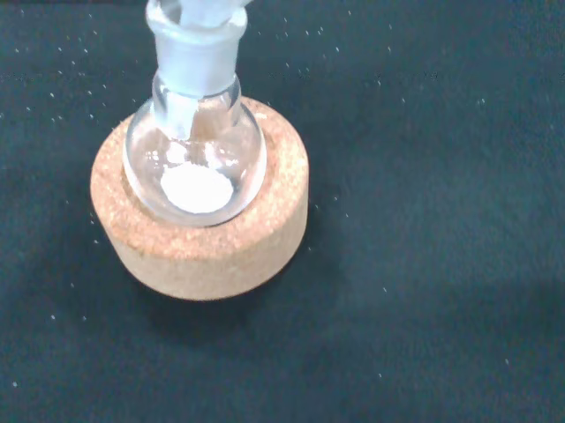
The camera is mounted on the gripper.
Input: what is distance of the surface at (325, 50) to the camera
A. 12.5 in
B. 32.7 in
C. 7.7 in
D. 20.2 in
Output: A.
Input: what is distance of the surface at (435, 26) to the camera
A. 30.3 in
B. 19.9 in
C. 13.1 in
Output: C.
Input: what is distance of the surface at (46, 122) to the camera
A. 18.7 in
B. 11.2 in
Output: B.
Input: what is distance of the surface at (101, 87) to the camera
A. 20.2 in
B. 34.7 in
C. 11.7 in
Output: C.
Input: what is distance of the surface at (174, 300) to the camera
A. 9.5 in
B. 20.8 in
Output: A.
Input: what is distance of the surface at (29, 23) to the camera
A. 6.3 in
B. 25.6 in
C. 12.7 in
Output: C.
